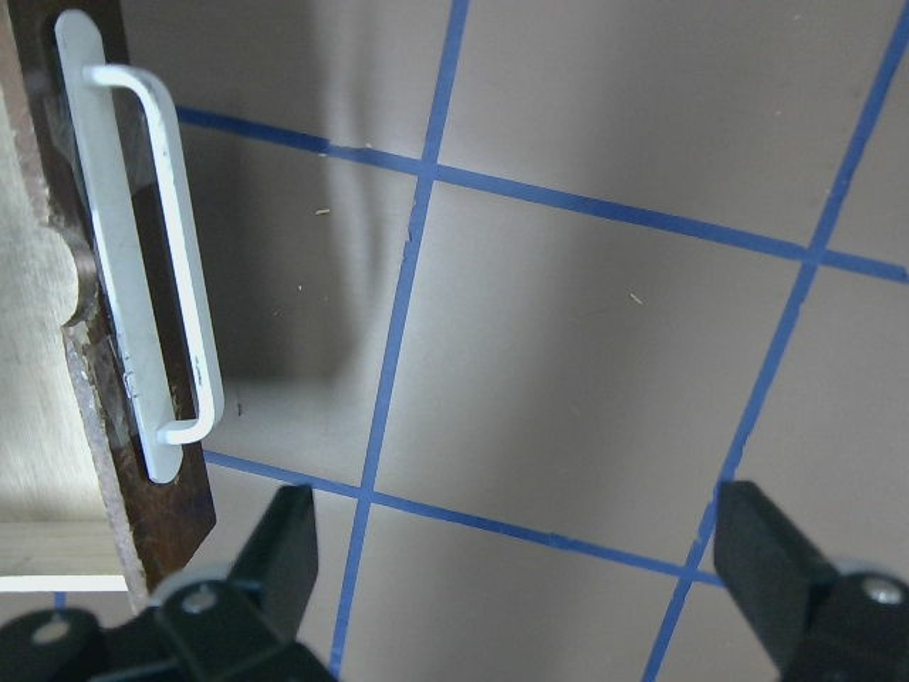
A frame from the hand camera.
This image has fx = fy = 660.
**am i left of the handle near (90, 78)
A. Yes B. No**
B

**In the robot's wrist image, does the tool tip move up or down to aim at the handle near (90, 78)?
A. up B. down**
A

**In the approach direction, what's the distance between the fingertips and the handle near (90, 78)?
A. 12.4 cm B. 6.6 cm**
A

